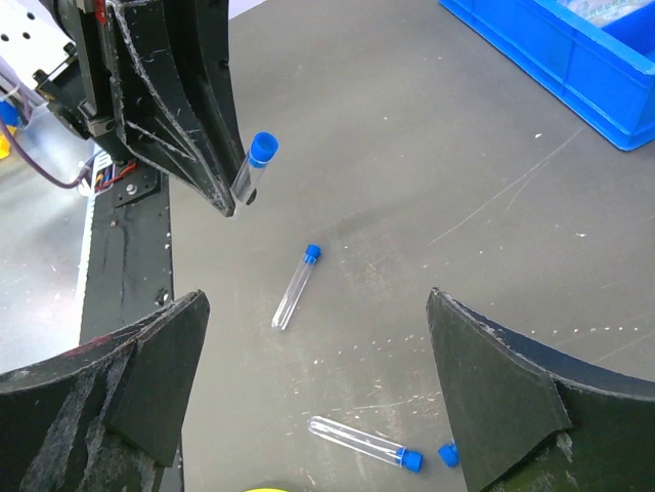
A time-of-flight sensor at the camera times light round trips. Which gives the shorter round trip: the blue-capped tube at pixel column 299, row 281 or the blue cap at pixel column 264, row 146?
The blue cap
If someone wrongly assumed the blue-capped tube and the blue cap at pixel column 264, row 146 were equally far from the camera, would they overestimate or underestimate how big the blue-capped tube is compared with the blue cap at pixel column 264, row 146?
Underestimate
